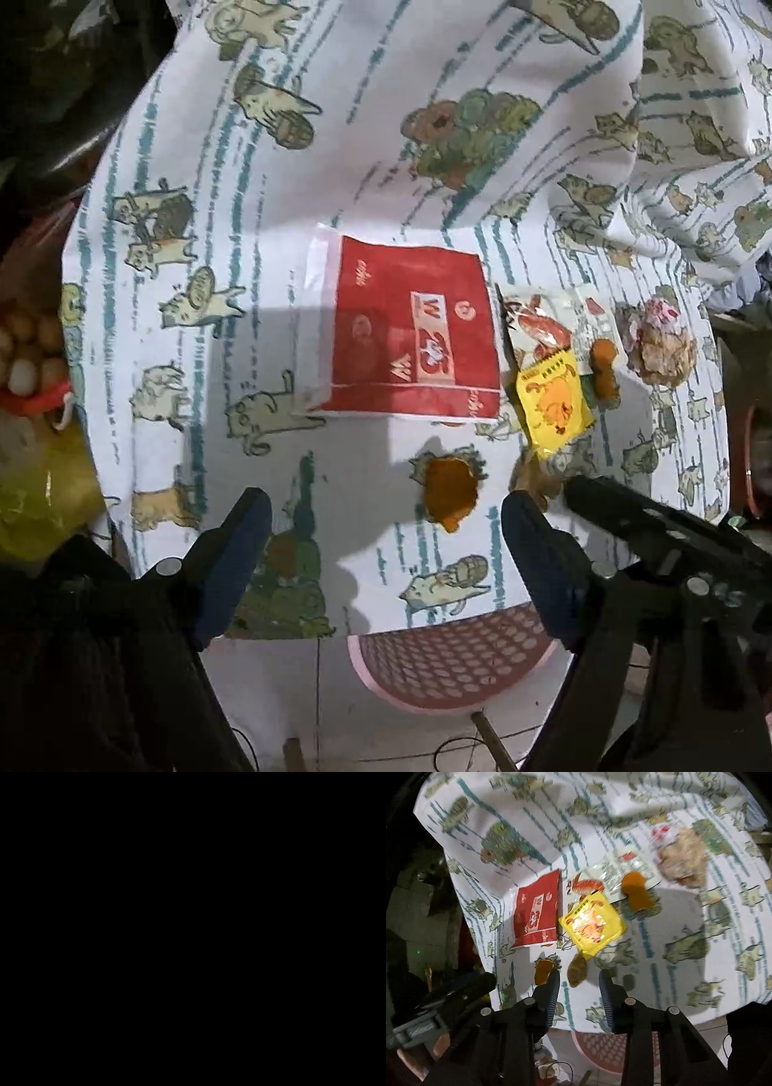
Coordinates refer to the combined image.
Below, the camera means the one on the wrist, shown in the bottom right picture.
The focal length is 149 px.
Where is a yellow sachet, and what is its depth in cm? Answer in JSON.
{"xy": [592, 925], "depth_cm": 16.0}
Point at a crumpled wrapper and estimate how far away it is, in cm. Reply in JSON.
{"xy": [683, 859], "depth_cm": 9.0}
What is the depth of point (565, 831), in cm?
18.0
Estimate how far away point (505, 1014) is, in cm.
6.7
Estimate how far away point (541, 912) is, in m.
0.200
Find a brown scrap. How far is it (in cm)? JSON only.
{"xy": [577, 971], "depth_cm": 15.6}
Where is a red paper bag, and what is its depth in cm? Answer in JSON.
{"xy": [537, 912], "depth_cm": 20.6}
